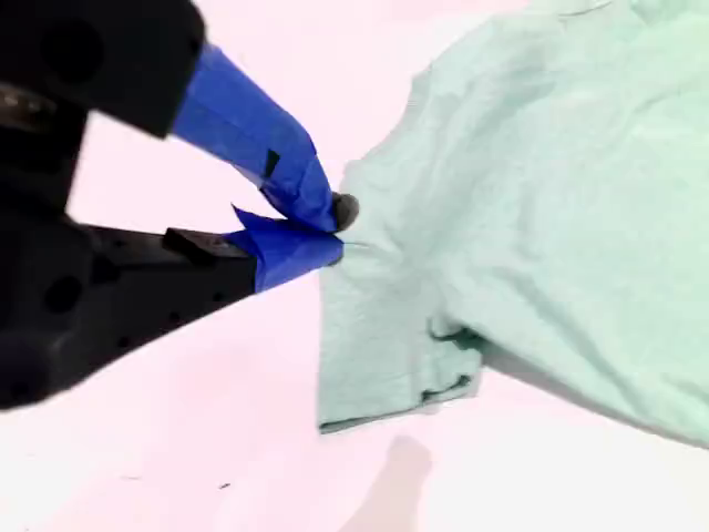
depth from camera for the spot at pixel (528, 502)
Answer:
135 millimetres
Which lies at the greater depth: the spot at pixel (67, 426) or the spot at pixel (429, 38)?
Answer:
the spot at pixel (429, 38)
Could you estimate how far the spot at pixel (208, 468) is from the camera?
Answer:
194 millimetres
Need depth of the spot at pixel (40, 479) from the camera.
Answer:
236 millimetres
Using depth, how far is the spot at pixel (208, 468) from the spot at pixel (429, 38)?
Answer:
306 millimetres
